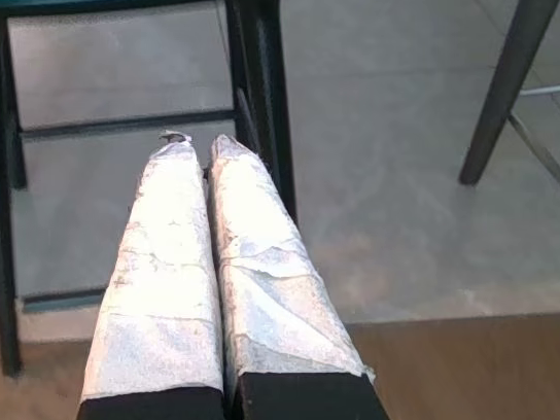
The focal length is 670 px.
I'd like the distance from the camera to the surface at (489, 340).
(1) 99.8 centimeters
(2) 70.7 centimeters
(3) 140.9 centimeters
(1)
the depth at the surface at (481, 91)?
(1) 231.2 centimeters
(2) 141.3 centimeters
(2)
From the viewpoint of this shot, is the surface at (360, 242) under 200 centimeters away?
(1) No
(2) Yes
(2)
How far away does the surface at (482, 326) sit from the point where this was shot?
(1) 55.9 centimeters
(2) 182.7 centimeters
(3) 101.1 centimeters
(3)
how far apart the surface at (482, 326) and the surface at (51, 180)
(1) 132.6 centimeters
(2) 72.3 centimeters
(2)
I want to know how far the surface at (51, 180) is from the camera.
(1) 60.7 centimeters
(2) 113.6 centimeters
(2)
